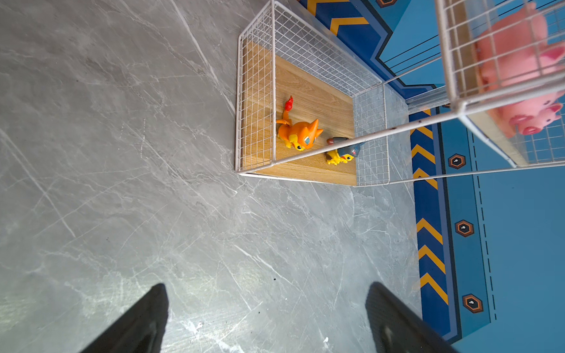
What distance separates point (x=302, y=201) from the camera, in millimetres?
Approximately 384 millimetres
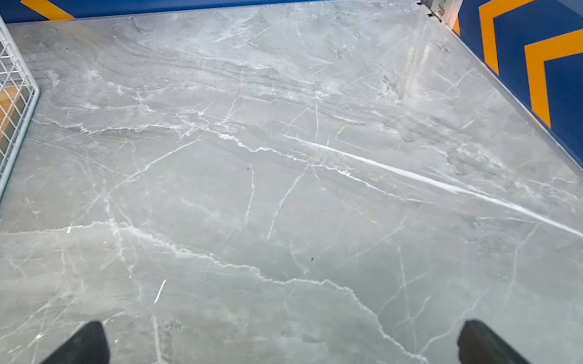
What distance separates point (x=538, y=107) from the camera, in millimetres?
Approximately 352 millimetres
